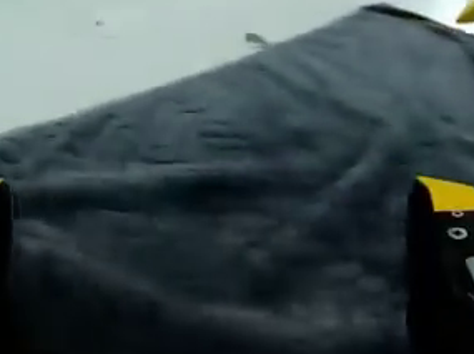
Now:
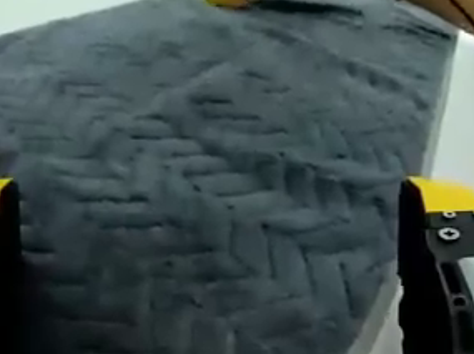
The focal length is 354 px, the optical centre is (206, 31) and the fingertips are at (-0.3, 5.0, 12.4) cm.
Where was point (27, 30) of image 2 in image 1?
[120, 105]
